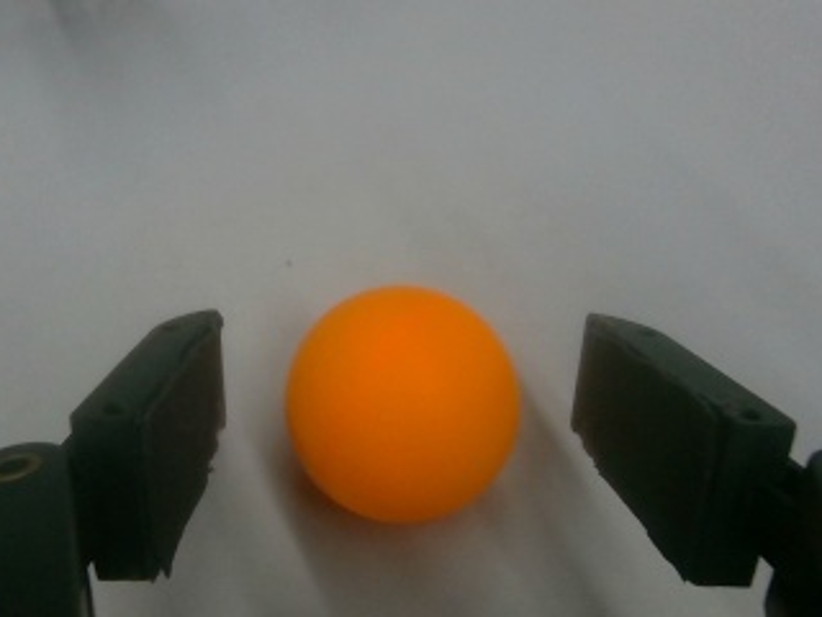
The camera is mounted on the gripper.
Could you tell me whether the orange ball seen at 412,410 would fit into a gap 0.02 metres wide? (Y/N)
N

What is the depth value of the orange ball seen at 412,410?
Approx. 8.4 centimetres

